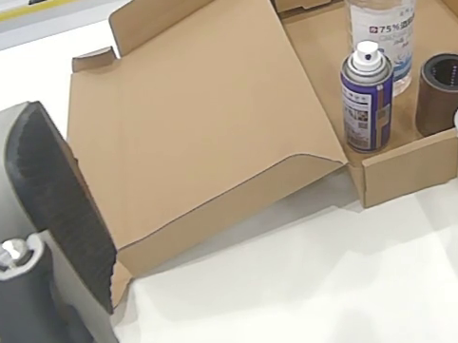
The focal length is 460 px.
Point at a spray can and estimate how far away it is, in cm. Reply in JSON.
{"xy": [366, 73], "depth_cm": 36.8}
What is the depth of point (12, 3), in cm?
244.1
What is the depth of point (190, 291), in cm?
37.1
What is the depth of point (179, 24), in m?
0.569
